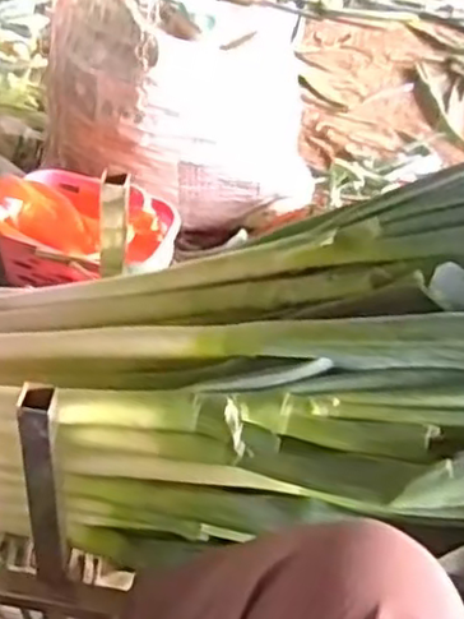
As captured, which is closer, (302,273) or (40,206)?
(302,273)

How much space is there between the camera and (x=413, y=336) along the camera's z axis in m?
0.594

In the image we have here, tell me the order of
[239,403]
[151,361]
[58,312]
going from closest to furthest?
[239,403]
[151,361]
[58,312]

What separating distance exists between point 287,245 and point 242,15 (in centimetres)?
74.8

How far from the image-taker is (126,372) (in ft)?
2.272

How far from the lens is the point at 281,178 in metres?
1.450

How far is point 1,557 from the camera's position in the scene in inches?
37.66

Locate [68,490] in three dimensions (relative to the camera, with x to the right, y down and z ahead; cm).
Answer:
(-14.1, 15.6, 70.4)

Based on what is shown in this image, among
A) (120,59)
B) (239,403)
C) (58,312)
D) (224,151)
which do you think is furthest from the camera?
(224,151)

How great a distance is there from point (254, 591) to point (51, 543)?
0.827 ft

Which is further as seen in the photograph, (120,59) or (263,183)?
(263,183)

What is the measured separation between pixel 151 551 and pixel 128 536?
0.025 meters

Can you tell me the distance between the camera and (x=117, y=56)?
3.980 feet

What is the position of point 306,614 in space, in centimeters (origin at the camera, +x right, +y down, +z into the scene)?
(4.1, 17.1, 47.4)

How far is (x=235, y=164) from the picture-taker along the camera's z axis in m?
1.369

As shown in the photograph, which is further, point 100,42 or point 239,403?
point 100,42

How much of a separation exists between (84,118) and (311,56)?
3.101 ft

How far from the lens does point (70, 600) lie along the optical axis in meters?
0.744

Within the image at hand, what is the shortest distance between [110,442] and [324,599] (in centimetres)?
22.7

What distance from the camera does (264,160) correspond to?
145.9cm

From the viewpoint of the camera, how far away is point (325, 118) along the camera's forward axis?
1847 mm

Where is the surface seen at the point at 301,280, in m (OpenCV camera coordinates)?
(0.056, -0.024, 0.694)

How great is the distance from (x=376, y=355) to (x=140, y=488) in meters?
0.227
